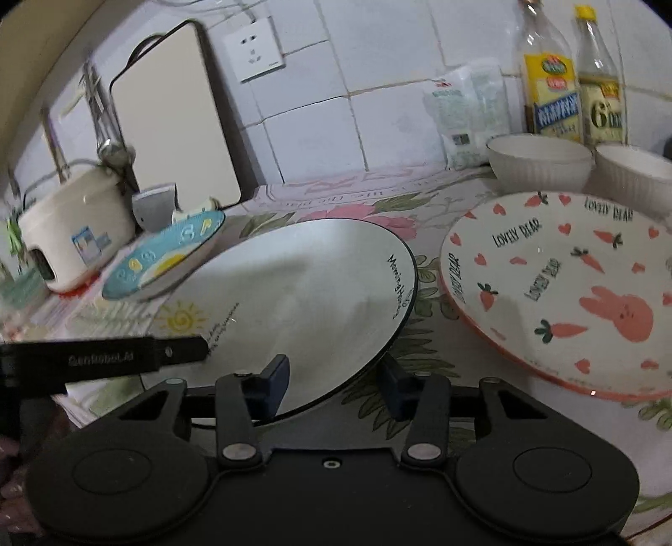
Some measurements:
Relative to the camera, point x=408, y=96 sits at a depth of 382mm.
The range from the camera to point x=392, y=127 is 420mm.
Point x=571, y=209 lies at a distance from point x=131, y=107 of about 719mm.
